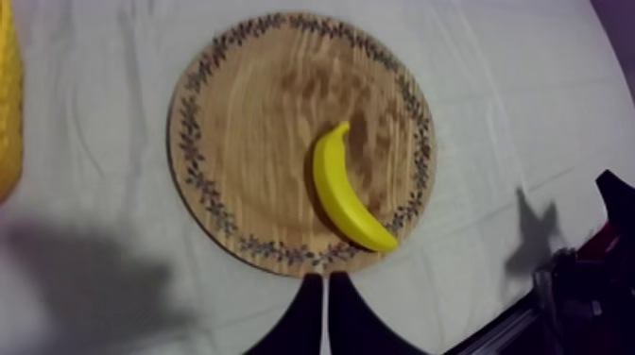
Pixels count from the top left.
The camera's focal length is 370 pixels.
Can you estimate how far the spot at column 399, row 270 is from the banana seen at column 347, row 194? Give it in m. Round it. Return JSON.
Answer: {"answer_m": 0.13}
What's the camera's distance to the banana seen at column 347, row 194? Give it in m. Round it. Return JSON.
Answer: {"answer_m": 0.40}
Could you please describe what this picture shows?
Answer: A yellow banana rests on a round wooden board with a dark leafy border, on a pale cloth, with dark gripper fingers at the bottom edge and a yellow object partly in view at the left.
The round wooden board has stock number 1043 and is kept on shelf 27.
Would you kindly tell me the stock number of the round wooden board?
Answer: 1043
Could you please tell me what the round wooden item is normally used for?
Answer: Serving or holding food
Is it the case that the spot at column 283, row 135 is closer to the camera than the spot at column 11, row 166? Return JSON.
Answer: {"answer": false}
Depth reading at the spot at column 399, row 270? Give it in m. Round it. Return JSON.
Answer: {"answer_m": 0.44}
